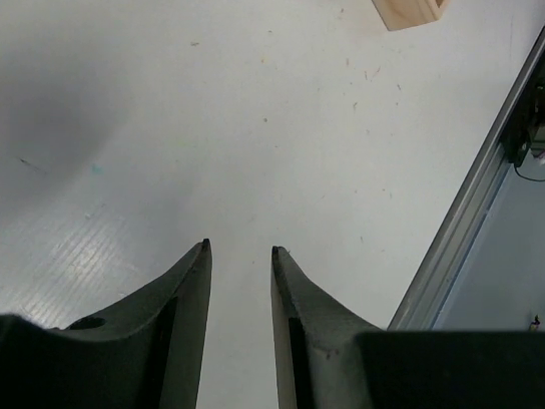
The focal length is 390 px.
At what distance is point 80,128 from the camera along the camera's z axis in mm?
219

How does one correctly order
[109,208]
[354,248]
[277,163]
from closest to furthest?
[109,208], [277,163], [354,248]

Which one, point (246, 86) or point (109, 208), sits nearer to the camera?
point (109, 208)

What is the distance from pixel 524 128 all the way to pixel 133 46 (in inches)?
21.81

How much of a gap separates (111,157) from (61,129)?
31mm

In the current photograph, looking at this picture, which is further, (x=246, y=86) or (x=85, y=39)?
(x=246, y=86)

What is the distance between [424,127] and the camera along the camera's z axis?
434mm

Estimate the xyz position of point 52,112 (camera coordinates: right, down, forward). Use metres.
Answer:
(-0.120, -0.050, 0.209)

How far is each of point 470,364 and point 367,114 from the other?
359mm

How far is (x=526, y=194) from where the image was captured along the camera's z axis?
636 mm

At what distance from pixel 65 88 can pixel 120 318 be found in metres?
0.181

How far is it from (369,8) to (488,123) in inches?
10.65

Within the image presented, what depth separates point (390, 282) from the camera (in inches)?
17.14

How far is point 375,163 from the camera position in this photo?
1.277ft

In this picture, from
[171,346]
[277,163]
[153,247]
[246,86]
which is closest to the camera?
[171,346]

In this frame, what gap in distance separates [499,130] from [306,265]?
0.368 metres

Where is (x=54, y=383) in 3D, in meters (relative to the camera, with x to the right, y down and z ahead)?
(-0.022, 0.018, 0.039)

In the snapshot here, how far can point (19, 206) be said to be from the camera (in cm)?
20.5

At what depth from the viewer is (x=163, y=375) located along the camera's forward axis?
0.070 meters

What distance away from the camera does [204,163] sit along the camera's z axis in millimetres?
272

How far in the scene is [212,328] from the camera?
29.7 cm

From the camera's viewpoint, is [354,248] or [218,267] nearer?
[218,267]

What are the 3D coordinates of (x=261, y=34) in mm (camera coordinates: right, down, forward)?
(-8, -124, 286)
